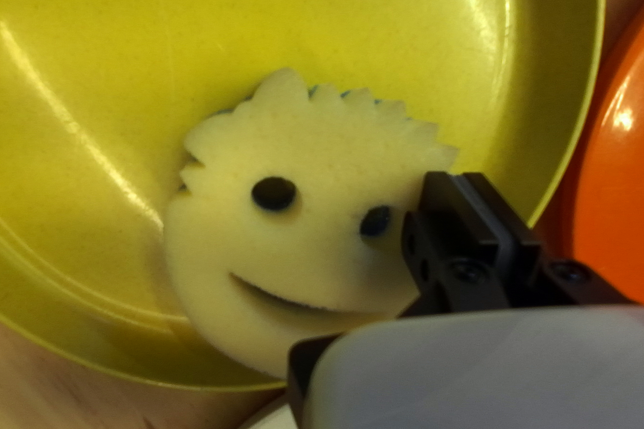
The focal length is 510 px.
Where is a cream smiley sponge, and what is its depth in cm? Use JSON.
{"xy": [308, 156], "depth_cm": 15.9}
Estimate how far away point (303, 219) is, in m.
0.164
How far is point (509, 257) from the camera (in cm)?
11.9
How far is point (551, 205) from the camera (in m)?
0.204
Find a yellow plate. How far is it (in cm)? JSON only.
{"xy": [81, 33], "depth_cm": 18.2}
